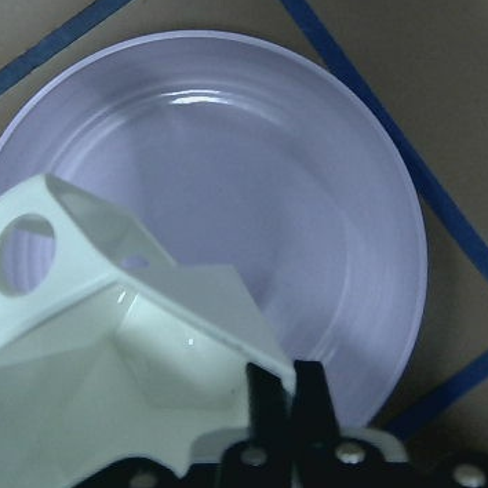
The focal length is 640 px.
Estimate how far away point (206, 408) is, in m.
0.180
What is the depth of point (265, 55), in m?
0.280
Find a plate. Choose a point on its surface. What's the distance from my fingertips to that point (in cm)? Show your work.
Where the fingertips would meet: pixel (291, 394), depth ≈ 16.0 cm
Plate: pixel (246, 156), depth ≈ 29.6 cm
Forward = object depth - fingertip depth = 29.6 - 16.0 = 13.6 cm
Right of the fingertips ≈ -1.1 cm
Down from the fingertips ≈ -6.1 cm
Straight-line distance = √(forward² + right² + down²) = √(13.6² + (-1.1)² + (-6.1)²) = 14.9 cm
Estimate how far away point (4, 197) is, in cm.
20.1
